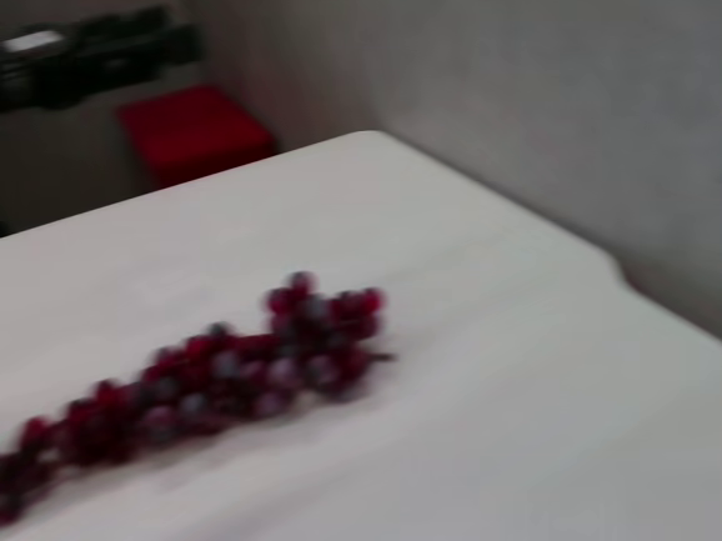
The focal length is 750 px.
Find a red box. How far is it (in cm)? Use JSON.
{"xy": [192, 129], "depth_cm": 124.8}
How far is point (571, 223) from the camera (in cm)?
65.4
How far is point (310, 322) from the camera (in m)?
0.484
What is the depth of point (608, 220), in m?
0.613
